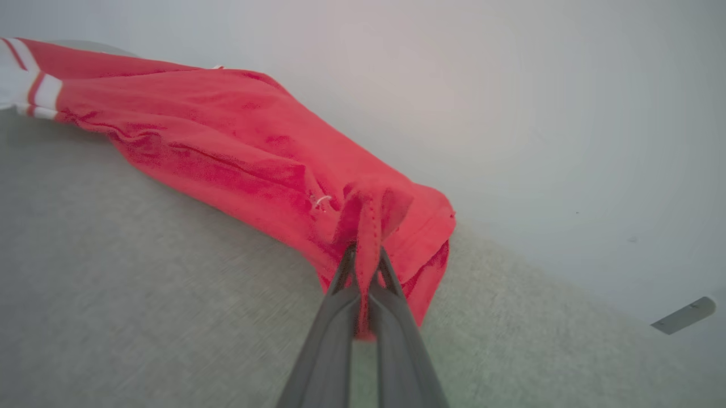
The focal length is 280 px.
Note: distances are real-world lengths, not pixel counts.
est. distance pixel (x=484, y=117) to pixel (x=369, y=54)	16cm.
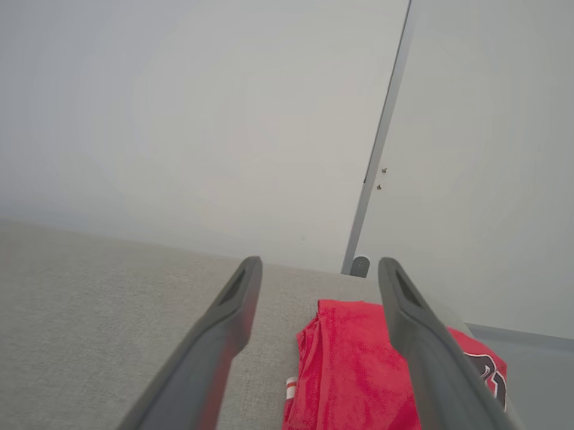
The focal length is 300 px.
est. distance pixel (x=61, y=80) to pixel (x=366, y=114)	56cm.
